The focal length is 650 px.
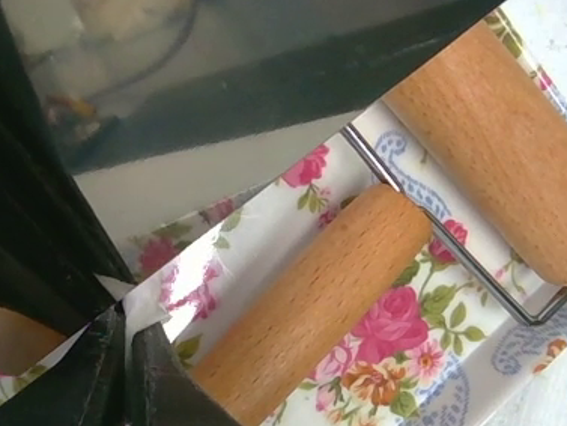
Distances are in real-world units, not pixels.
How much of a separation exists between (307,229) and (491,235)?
60 millimetres

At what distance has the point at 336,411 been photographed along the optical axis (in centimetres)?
20.3

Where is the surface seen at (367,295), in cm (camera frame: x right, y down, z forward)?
(2.1, 2.2, 17.6)

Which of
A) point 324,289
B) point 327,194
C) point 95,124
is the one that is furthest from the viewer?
point 327,194

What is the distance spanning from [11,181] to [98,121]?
0.060 feet

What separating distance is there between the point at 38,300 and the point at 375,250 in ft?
0.285

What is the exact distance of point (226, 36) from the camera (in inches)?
4.18

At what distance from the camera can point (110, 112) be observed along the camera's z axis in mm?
106

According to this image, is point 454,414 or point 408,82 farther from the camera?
point 454,414

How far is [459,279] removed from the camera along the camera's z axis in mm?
215

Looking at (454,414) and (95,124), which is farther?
(454,414)

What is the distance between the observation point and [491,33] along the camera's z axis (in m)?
0.181

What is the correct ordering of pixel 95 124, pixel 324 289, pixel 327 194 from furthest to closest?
pixel 327 194, pixel 324 289, pixel 95 124

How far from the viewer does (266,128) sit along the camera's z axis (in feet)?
0.404

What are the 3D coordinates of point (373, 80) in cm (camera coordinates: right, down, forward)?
(1.6, -2.4, 12.5)

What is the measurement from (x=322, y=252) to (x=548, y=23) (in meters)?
0.107

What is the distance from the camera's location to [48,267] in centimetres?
12.4

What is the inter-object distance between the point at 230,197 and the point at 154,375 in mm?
44

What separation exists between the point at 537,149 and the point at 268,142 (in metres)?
0.089

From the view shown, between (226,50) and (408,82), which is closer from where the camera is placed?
(226,50)

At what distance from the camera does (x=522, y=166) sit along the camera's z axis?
18.5 centimetres

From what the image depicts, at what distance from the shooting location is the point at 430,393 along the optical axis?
0.214 meters

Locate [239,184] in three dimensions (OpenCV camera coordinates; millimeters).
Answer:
(-9, -6, 130)
